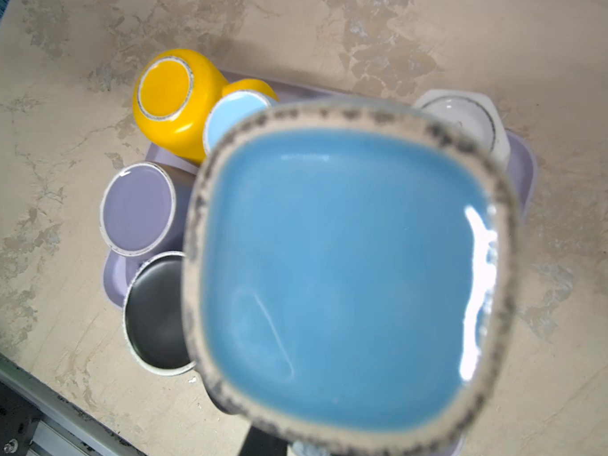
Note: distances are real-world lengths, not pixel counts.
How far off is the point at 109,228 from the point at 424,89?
12.09 inches

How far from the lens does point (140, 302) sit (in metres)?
0.22

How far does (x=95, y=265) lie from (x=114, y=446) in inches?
7.25

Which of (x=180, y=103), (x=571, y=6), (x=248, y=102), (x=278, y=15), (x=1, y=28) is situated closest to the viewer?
(x=248, y=102)

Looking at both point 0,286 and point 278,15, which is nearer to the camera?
point 278,15

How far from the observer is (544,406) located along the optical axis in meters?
0.23

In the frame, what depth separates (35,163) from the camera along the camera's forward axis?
41.1 centimetres

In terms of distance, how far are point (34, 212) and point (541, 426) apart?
58.3cm

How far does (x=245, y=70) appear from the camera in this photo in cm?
34.2

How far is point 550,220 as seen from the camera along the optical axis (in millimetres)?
243

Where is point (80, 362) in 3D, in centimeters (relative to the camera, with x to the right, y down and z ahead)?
(-25.2, 14.2, 35.0)

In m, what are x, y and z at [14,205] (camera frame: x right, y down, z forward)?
(-0.387, -0.030, 0.412)

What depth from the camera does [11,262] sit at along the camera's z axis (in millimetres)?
399

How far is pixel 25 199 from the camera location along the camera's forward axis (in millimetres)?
407

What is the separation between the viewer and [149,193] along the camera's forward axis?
0.25 m

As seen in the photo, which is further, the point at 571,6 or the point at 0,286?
the point at 0,286

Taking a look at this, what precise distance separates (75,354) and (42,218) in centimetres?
17.2

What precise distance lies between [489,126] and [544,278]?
6.00 inches

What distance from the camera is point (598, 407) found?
22.1 centimetres

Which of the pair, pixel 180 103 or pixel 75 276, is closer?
pixel 180 103

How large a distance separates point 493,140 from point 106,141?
1.387 ft

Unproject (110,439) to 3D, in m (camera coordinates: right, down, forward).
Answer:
(-0.205, 0.209, 0.329)

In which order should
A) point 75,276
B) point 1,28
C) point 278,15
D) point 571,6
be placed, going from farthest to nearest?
point 1,28, point 75,276, point 278,15, point 571,6
